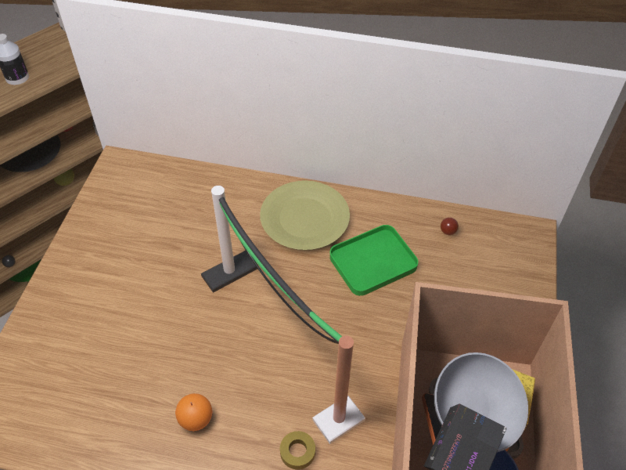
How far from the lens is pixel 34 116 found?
2196mm

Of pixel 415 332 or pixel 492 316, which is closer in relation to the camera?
pixel 415 332

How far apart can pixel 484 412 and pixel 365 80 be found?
0.673 m

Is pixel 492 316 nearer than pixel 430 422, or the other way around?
pixel 430 422

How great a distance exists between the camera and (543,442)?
1.208 m

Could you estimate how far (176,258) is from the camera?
151.5 cm

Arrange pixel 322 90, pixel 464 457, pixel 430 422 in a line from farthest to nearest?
pixel 322 90 → pixel 430 422 → pixel 464 457

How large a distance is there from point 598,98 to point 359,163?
1.696ft

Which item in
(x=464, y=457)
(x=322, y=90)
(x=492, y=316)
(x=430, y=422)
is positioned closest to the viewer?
(x=464, y=457)

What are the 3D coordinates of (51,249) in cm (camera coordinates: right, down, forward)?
(-57.1, 3.2, 152.6)

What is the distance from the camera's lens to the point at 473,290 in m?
1.208

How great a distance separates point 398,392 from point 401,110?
1.858 ft

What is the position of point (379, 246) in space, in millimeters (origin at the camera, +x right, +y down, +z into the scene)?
(145, 25, 1537)

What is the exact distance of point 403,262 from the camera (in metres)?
1.510

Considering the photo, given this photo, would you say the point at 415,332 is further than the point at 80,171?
No

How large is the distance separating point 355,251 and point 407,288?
142mm

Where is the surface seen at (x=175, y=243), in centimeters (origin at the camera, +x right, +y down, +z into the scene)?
(-30.2, 1.8, 154.0)

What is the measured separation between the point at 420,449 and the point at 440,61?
2.355ft

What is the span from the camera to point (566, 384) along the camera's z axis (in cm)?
111.9

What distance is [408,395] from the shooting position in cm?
108.5

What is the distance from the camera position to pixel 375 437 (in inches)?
50.06

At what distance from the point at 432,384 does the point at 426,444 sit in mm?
114

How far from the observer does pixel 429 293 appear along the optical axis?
1.222m
